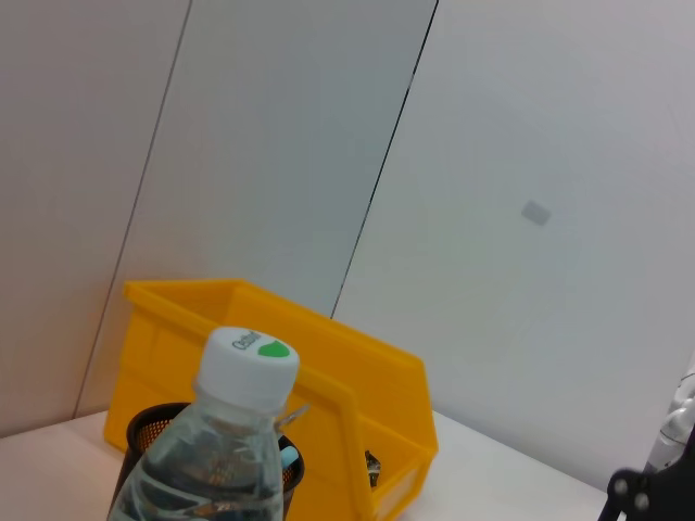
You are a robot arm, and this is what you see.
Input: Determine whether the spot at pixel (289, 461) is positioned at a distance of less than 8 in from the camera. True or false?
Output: False
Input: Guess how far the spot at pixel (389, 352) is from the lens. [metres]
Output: Approximately 0.526 m.
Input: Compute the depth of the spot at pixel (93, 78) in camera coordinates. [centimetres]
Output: 41.5 cm or so.
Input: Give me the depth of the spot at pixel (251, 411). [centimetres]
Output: Close to 21.6 cm.
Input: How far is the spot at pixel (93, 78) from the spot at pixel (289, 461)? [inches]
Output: Just about 10.5 in.
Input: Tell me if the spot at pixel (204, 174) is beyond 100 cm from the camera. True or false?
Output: False
